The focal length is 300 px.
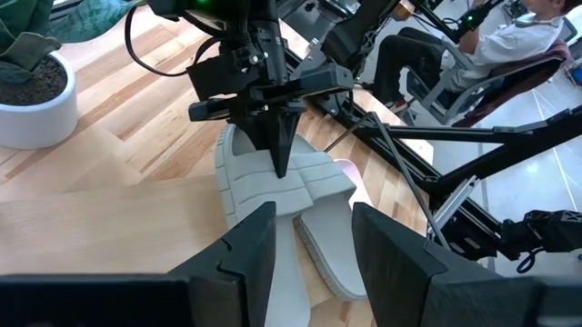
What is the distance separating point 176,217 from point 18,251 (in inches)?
5.33

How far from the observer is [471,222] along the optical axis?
694 millimetres

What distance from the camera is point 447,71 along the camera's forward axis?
1740 mm

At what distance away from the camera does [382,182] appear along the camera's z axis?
627mm

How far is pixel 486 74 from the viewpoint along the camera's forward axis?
65.80 inches

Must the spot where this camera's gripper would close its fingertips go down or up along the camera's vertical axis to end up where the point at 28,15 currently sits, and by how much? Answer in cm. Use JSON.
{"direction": "up", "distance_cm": 14.5}

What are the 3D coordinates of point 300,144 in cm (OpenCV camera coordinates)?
(1.1, -3.1, 43.9)

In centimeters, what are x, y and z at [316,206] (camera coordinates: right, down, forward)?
(3.2, 5.5, 39.4)

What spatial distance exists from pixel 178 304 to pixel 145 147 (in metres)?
0.416

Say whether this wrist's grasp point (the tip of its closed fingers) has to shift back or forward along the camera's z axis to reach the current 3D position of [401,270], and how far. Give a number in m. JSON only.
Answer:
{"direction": "back", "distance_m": 0.041}

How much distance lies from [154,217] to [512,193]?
3.082 meters

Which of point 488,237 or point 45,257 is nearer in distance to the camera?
point 45,257

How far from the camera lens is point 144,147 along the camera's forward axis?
0.402 m

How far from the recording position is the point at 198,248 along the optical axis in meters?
0.331

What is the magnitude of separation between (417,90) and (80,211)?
6.360 feet

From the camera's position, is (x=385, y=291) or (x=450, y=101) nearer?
(x=385, y=291)

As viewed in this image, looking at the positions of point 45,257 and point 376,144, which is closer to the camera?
point 45,257

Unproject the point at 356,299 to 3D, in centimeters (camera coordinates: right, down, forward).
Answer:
(8.0, 17.0, 37.2)

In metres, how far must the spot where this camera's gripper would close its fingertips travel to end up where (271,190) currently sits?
0.227

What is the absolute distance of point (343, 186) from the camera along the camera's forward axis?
407 mm

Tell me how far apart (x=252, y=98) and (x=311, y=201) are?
0.148m

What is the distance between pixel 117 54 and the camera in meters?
0.453

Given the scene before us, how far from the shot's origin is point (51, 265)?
0.863ft

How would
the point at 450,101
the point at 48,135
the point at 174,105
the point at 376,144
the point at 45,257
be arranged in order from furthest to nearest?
the point at 450,101 > the point at 376,144 > the point at 174,105 > the point at 48,135 > the point at 45,257

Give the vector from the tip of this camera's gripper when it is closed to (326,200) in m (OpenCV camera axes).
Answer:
(0.034, 0.027, 0.286)

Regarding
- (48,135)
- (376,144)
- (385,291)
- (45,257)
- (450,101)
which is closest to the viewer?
(385,291)

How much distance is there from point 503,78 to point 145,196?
80.10 inches
